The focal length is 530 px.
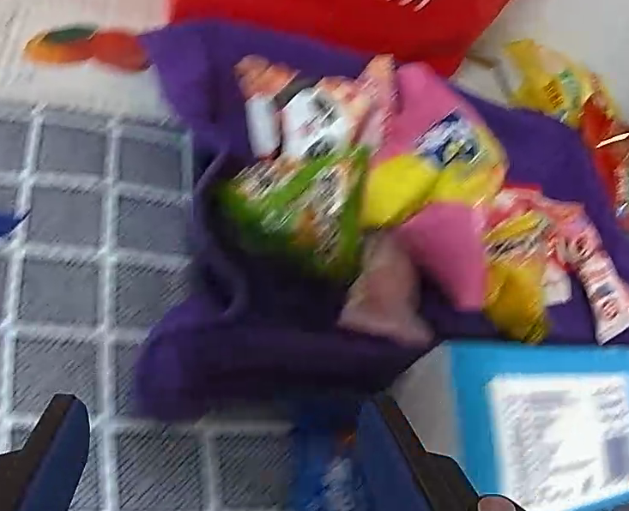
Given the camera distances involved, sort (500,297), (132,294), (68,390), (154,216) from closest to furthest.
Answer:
(68,390), (132,294), (154,216), (500,297)

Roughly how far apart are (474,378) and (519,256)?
0.317 ft

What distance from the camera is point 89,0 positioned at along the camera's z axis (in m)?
0.32

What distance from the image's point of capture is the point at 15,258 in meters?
0.21

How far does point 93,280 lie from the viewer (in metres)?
0.22

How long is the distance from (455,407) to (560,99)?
0.36 m

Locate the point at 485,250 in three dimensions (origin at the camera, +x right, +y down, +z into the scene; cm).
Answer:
(9.6, -0.3, 28.4)

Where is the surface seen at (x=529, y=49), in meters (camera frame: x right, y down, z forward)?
(0.218, -0.199, 0.461)

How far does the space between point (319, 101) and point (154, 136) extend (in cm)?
9.2

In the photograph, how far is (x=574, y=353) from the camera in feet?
0.80

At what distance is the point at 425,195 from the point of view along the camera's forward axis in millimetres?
255

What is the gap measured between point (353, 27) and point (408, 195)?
0.520ft

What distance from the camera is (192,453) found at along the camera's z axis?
0.20 metres

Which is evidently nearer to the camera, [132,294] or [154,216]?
[132,294]

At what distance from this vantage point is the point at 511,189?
339 mm

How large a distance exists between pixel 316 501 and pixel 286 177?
0.14 metres

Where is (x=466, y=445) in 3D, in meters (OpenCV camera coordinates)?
(0.062, 0.073, 0.193)

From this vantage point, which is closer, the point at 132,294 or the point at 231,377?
the point at 231,377

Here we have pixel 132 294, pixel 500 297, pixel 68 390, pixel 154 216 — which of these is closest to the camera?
pixel 68 390

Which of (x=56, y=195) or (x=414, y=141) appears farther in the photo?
(x=414, y=141)

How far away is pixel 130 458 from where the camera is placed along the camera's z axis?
190mm

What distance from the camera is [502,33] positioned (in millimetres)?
511

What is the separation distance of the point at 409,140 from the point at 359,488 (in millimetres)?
166
